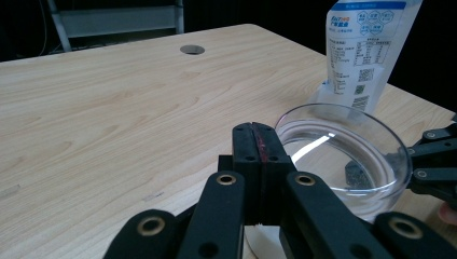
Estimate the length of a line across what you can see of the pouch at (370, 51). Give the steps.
Physical size ≈ 8.8 cm
Endpoints: (326, 43), (397, 57)
Size in pixels = sqrt((397 - 326)^2 + (57 - 43)^2) = 72 px
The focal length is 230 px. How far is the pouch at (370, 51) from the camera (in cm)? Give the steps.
Distance = focal length * physical size / size in pixels = 230 * 8.8 / 72 = 28.1 cm
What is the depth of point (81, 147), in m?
0.25
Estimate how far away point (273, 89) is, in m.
0.39
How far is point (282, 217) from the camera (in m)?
0.08
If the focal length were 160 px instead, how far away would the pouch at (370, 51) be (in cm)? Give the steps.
Distance = focal length * physical size / size in pixels = 160 * 8.8 / 72 = 19.6 cm
